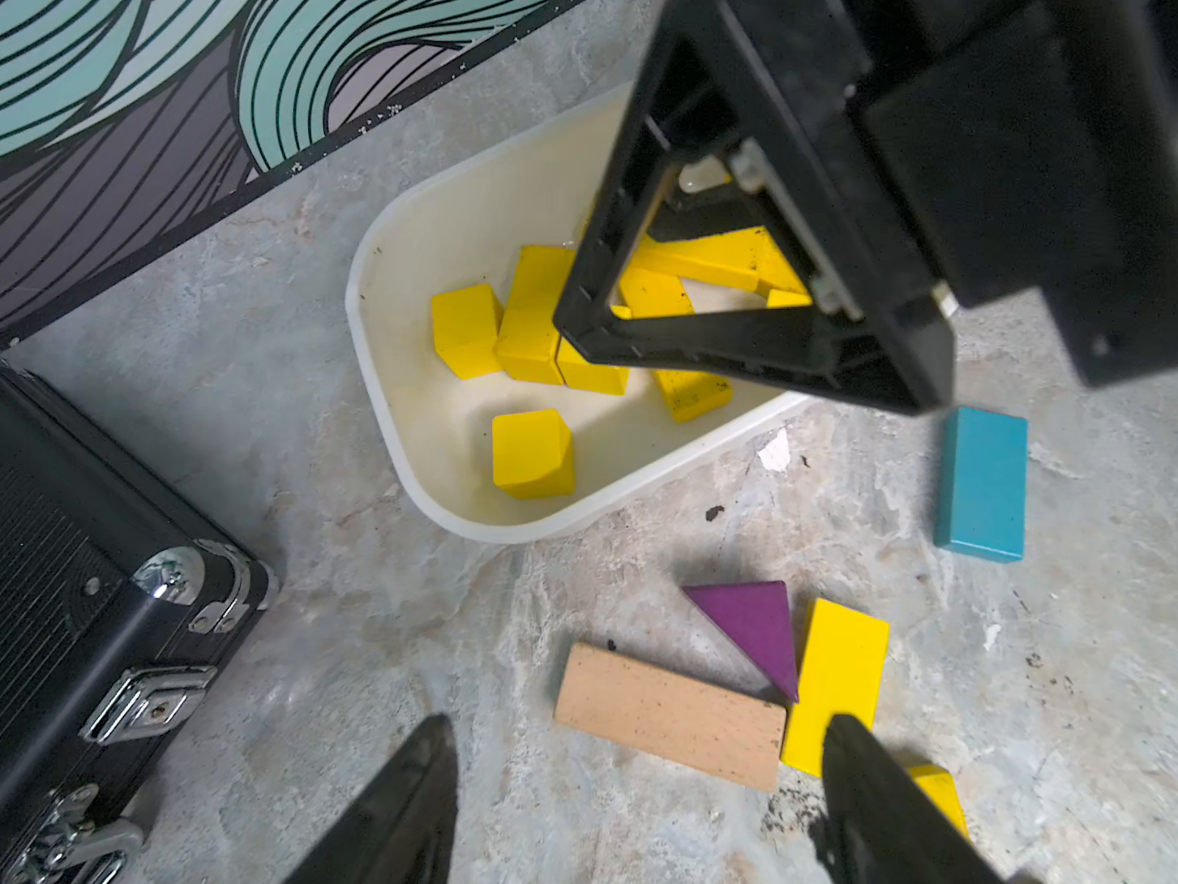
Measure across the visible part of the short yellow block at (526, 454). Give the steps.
Real span ~ 3.4 cm
Opposite edges: (493, 457), (572, 451)
Apparent span = sqrt((572 - 493)**2 + (457 - 451)**2) = 79 px
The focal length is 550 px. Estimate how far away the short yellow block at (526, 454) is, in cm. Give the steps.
Depth = focal length * real span / apparent span = 550 * 3.4 / 79 = 23.7 cm
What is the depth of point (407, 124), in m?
0.350
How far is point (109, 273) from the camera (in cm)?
35.5
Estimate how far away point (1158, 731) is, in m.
0.213
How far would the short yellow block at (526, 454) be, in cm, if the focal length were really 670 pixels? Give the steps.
Depth = focal length * real span / apparent span = 670 * 3.4 / 79 = 28.8 cm
